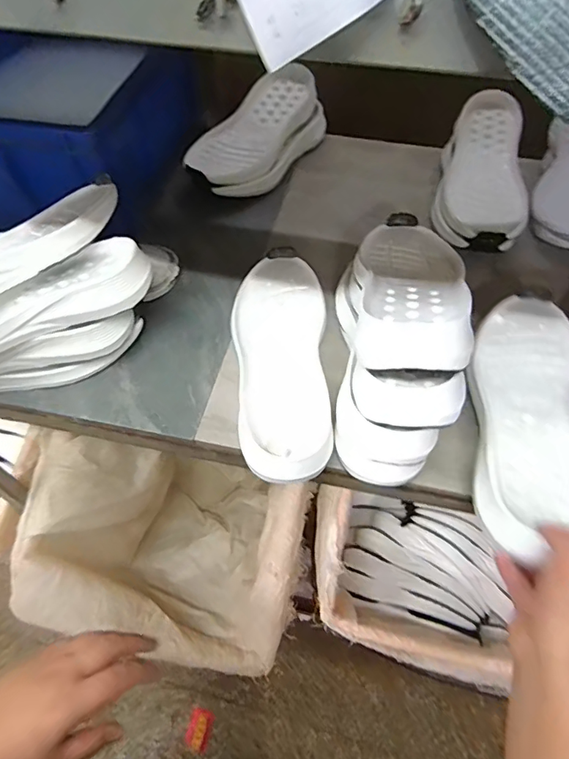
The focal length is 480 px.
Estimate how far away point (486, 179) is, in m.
0.643
